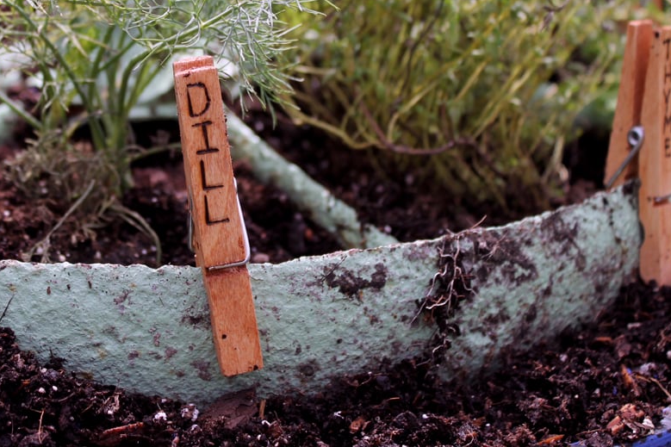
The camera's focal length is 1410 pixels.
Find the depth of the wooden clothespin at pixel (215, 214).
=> about 360 millimeters
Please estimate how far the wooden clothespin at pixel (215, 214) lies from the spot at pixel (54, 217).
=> about 84 millimeters
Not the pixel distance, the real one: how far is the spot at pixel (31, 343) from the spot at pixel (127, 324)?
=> about 26 millimeters
